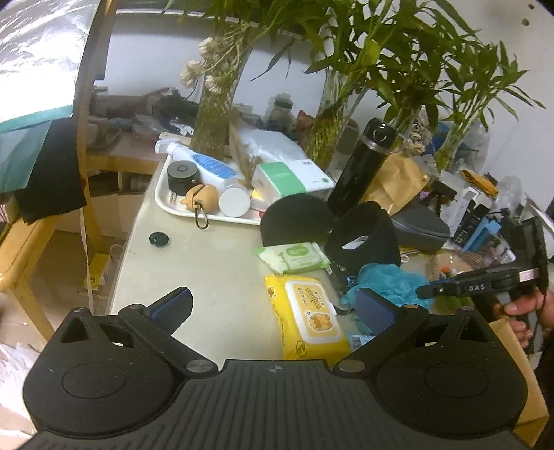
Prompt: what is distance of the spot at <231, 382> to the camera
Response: Around 5.4cm.

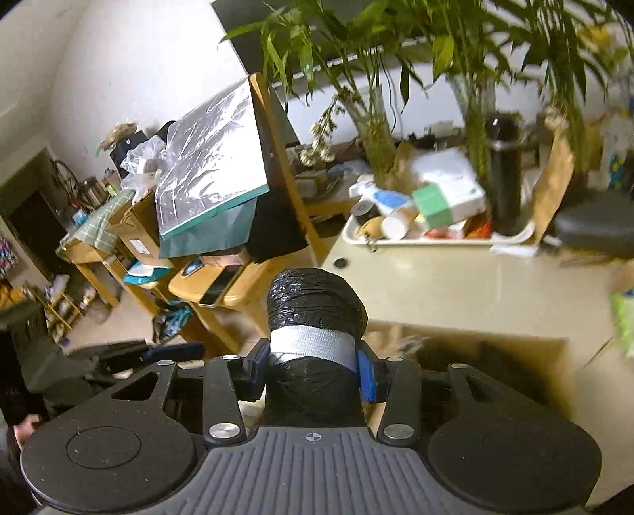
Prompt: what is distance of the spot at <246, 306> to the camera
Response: Around 77.9cm.

